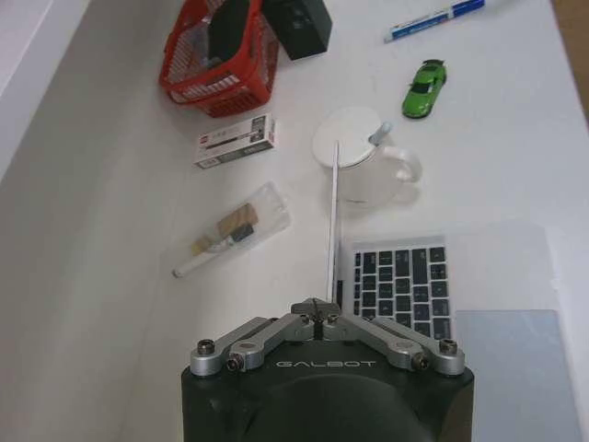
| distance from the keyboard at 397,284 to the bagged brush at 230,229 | 25.3 centimeters |
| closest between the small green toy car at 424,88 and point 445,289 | point 445,289 |
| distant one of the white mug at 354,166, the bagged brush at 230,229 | the bagged brush |
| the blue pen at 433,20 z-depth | 52.2 centimeters |
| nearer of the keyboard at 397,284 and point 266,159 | the keyboard at 397,284 |
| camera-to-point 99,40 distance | 52.4 centimeters |
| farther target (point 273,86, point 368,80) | point 273,86 |
